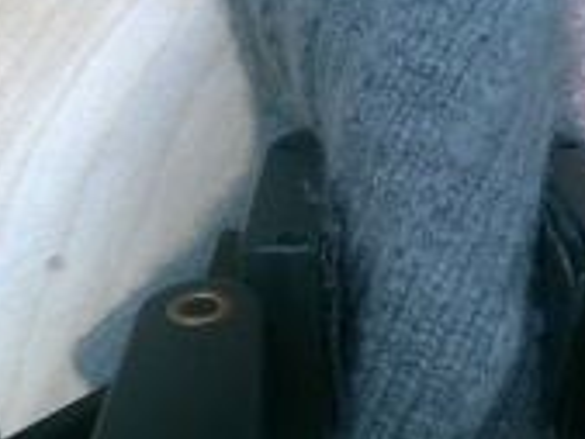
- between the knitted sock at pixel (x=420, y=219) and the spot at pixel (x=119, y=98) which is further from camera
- the spot at pixel (x=119, y=98)
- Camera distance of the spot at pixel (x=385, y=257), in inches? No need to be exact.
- about 3 inches
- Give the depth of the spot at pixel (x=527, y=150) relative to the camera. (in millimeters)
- about 84 millimeters
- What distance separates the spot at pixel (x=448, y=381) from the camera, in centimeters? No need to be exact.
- about 8 centimeters
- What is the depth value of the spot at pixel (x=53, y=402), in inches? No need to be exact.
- about 7 inches
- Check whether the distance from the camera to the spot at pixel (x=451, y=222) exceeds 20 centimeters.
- no
